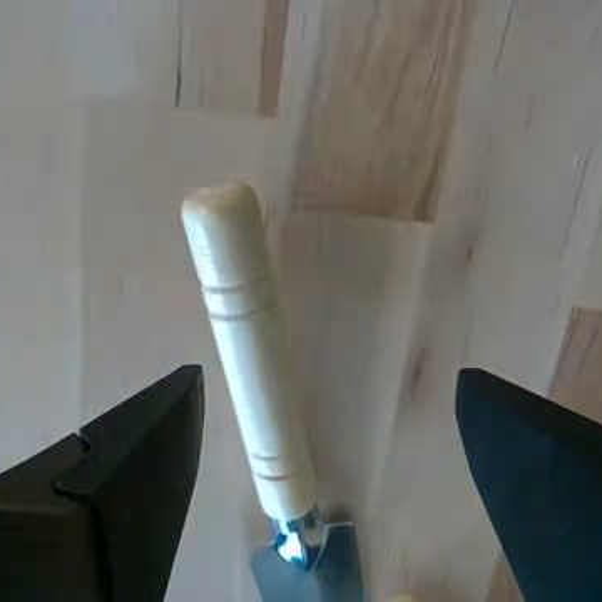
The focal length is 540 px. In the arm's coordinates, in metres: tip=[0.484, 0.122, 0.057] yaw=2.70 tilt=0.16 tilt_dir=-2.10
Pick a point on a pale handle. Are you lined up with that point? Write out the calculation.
Pale handle: pixel (244, 368)
Where the gripper would land: (317, 349)
Gap right in the picture ≈ -0.018 m
Gap up in the picture ≈ 0.001 m
Picture right, in the arm's axes = (cos(yaw), sin(yaw)) = (cos(2.70), sin(2.70)) = (-0.904, 0.427)
Picture up, in the arm's axes = (-sin(yaw), cos(yaw)) = (-0.427, -0.904)
Move = gap right × picture right + gap up × picture up = -0.018 × (-0.904, 0.427) + 0.001 × (-0.427, -0.904) = (0.016, -0.009) m
New position = tip + move = (0.484, 0.122) + (0.016, -0.009) = (0.500, 0.113) m
Length of the move = √(0.016² + (-0.009)²) = 0.018 m
Lined up (within 0.02 m)? 0.018 < 0.02, so yes
